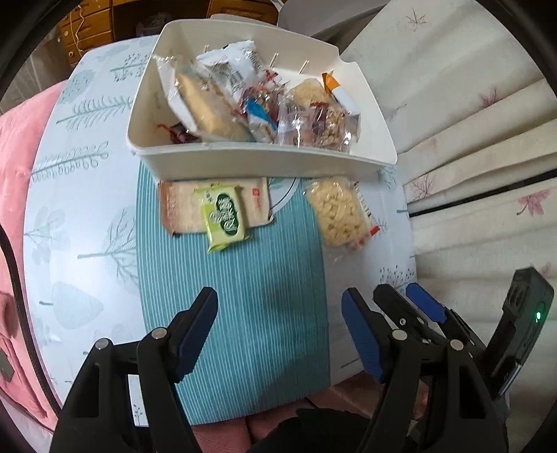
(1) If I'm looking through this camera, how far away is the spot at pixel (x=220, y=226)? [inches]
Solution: Depth: 8.5 in.
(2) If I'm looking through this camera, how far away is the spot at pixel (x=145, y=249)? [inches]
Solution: Depth: 8.3 in.
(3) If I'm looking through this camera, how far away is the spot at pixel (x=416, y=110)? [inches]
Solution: Depth: 12.2 in.
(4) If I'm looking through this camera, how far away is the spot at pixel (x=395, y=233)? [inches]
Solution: Depth: 14.1 in.
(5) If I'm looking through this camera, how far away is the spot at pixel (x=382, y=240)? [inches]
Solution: Depth: 13.4 in.
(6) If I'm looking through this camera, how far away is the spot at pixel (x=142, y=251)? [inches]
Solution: Depth: 8.2 in.
